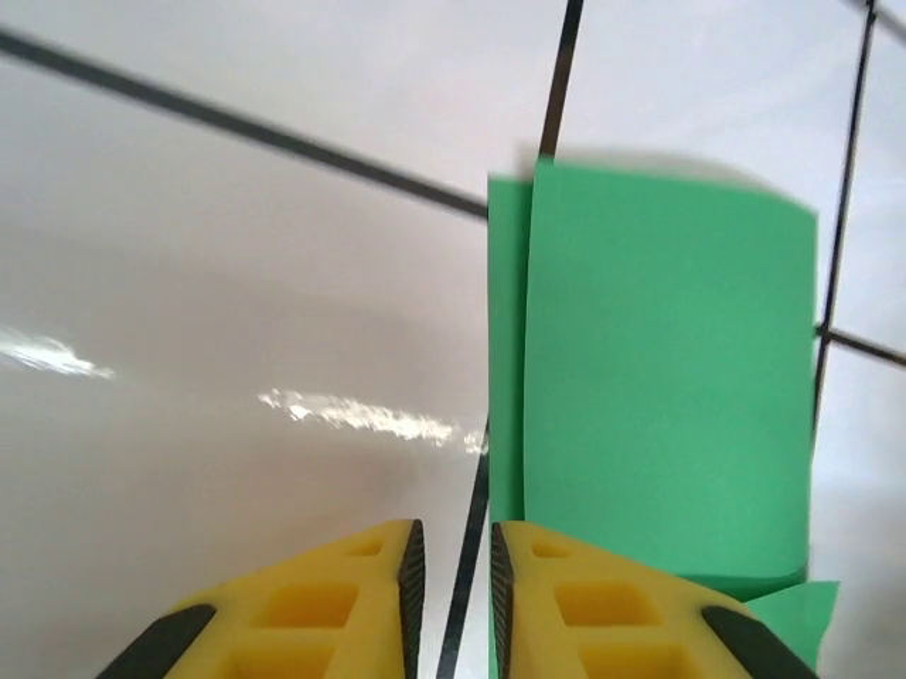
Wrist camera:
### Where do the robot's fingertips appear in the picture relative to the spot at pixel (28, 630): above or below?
Above

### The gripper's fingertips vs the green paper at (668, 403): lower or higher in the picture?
Lower

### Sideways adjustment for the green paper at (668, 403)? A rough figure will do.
Right 0.05 metres

